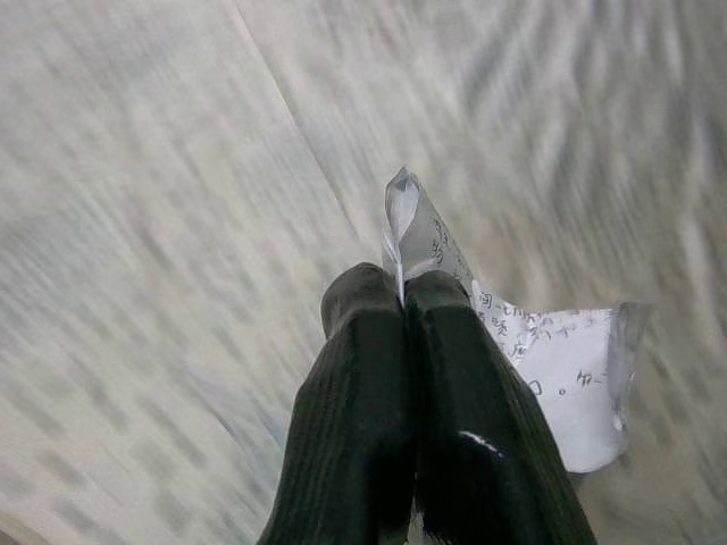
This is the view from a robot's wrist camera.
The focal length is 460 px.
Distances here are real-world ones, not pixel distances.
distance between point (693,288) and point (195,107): 26 cm
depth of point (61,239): 19 cm
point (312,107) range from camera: 25 cm
